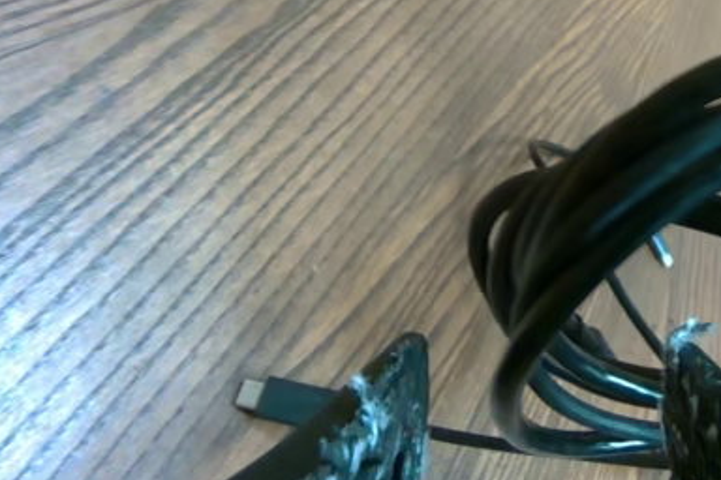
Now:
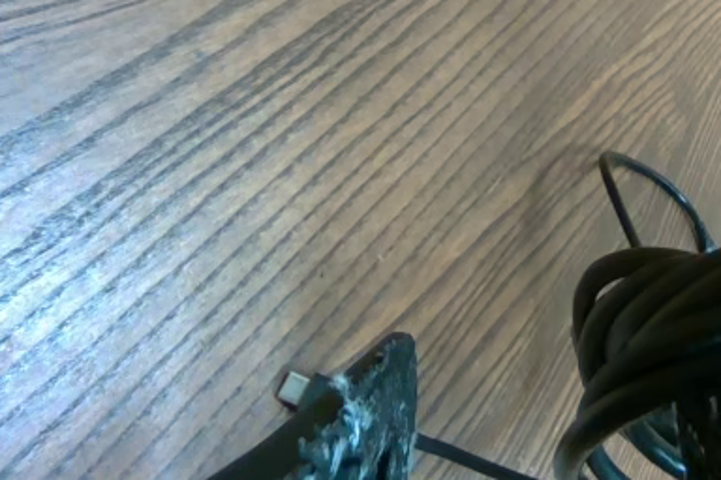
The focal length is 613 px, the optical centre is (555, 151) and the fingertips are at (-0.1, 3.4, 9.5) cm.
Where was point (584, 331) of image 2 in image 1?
[489, 278]
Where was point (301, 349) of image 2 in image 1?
[242, 364]
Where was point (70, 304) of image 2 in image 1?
out of view
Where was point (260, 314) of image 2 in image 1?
[195, 334]
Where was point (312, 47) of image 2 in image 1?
[224, 73]
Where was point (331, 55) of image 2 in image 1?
[244, 79]
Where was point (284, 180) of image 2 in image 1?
[207, 204]
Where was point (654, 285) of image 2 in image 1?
[534, 203]
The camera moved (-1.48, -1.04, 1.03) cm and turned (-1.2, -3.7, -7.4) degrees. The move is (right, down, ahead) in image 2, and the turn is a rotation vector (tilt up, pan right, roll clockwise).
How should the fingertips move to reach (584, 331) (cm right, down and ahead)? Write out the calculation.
Same point in image 1: (489, 278)
Lens distortion: small
Without the rotation = (489, 278) rotated by (1.2, 3.7, 7.4) degrees = (514, 257)
Shift in y = 257 - 331 = -74 px
Pixels from centre = 257 - 151 = 106 px
Depth = (focal length * move down - pixels from centre * move ahead) / shift = (613 * (-1.04) - 106 * 1.03) / (-74) = (-637.52 - 109.18) / (-74) = -746.7 / (-74) = 10.1 cm
Right of the camera = (x - centre x) * depth / focal length = (584 - 555) * 10.1 / 613 = 0.5 cm
Down from the camera = (y - centre y) * depth / focal length = (331 - 151) * 10.1 / 613 = 3.0 cm
From the fingertips = (right, down, depth) - fingertips = (0.5, 3.0, 10.1) - (-0.1, 3.4, 9.5) = (0.6, -0.4, 0.6) cm
Would the fingertips close on that exact spot? maybe
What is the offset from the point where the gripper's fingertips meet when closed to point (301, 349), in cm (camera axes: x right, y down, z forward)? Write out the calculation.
Same point in image 1: (242, 364)
Lens distortion: small
Without the rotation = (242, 364) rotated by (1.2, 3.7, 7.4) degrees = (269, 305)
Shift in y = 305 - 349 = -44 px
Pixels from centre = 305 - 151 = 154 px
Depth = (focal length * move down - pixels from centre * move ahead) / shift = (613 * (-1.04) - 154 * 1.03) / (-44) = (-637.52 - 158.62) / (-44) = -796.14 / (-44) = 18.1 cm
Right of the camera = (x - centre x) * depth / focal length = (301 - 555) * 18.1 / 613 = -7.5 cm
Down from the camera = (y - centre y) * depth / focal length = (349 - 151) * 18.1 / 613 = 5.8 cm
From the fingertips = (right, down, depth) - fingertips = (-7.5, 5.8, 18.1) - (-0.1, 3.4, 9.5) = (-7.4, 2.4, 8.6) cm
Would the fingertips close on that exact spot? no
